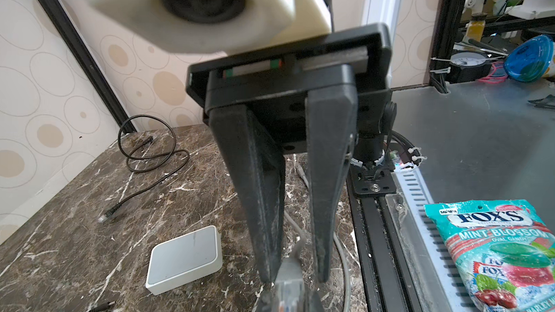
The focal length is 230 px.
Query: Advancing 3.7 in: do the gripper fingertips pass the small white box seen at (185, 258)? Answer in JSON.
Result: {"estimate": false}
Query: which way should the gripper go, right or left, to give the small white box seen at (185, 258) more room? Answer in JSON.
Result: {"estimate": "right"}
